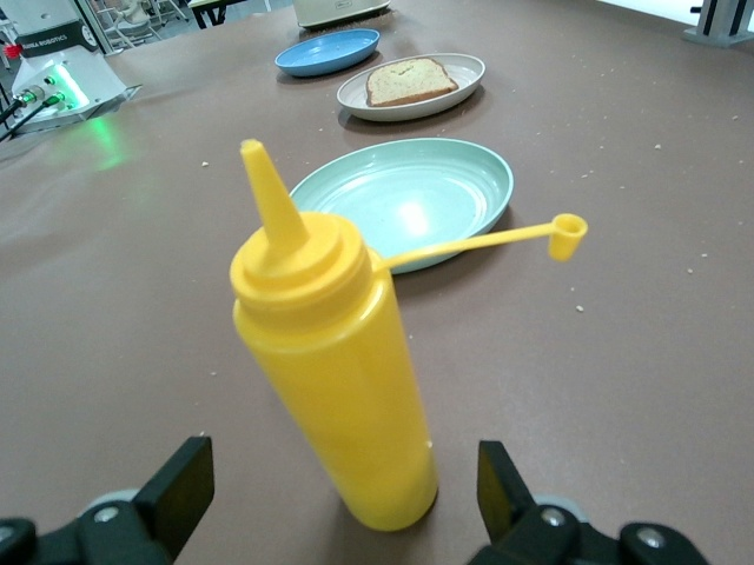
Question: In this image, how far are the gripper's fingertips from the bottle @ column 330, row 364? I need it in mm. Number only.
Answer: 57

